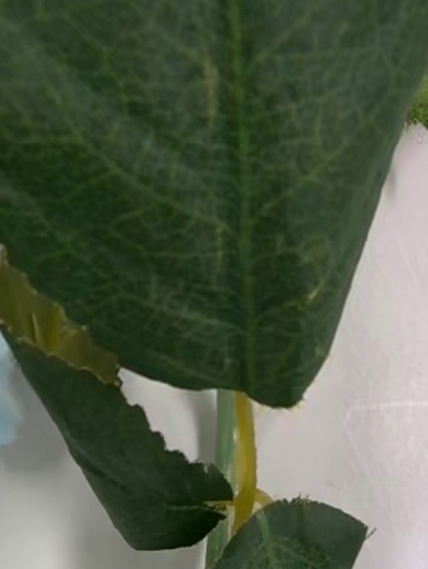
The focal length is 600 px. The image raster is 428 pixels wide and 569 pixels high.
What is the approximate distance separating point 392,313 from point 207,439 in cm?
4.2

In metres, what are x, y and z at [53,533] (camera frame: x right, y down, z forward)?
(-0.029, 0.045, 0.104)

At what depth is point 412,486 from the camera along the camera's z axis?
0.346 feet

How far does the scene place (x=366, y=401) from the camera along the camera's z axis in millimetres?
108

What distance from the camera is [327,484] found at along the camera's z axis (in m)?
0.105

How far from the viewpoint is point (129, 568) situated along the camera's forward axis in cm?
10.3

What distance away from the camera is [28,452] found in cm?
10.7

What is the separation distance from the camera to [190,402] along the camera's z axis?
108mm

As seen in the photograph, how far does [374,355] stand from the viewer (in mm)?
110

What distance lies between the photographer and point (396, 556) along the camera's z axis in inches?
4.06

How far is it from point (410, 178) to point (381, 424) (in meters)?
0.047

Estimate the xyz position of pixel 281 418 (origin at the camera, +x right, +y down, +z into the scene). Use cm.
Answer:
(1.2, 2.5, 10.8)

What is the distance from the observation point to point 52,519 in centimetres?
10.4

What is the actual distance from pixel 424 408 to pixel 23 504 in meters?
0.075

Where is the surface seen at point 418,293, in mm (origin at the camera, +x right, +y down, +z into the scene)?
(38, 2, 112)
